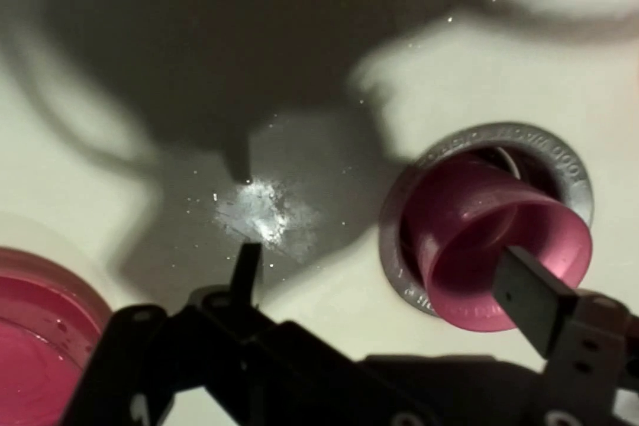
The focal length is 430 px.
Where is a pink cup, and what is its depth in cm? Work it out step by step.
Location: (470, 242)
Edge pixels: (448, 322), (525, 183)
Apparent size = √((525 − 448)² + (322 − 183)²) = 159 px
Real size ≈ 7.7 cm
Distance = focal length × real size ÷ apparent size = 430 × 7.7 ÷ 159 = 20.8 cm
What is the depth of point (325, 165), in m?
0.203
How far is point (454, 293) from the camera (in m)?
0.222
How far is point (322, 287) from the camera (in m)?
0.228
